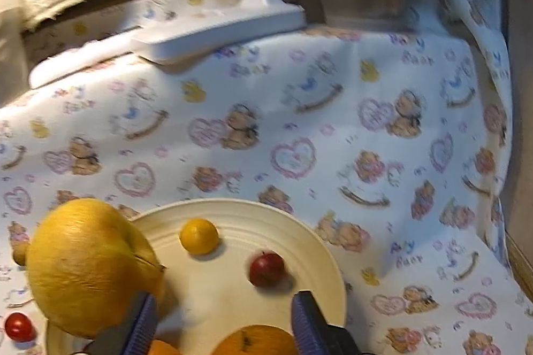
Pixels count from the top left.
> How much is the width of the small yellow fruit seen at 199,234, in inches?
The small yellow fruit seen at 199,234 measures 1.1 in across.
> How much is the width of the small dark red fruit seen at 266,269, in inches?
The small dark red fruit seen at 266,269 measures 1.0 in across.
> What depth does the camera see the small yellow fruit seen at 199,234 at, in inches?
From the viewpoint of this photo, the small yellow fruit seen at 199,234 is 9.5 in away.
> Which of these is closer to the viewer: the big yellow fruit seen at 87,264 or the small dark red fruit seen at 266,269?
Of the small dark red fruit seen at 266,269 and the big yellow fruit seen at 87,264, the one nearer the lens is the big yellow fruit.
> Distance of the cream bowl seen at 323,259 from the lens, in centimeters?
Relative to the camera, the cream bowl seen at 323,259 sits at a depth of 20.3 cm.
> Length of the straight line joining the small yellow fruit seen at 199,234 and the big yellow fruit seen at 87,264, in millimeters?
Measured point to point, the small yellow fruit seen at 199,234 and the big yellow fruit seen at 87,264 are 102 mm apart.
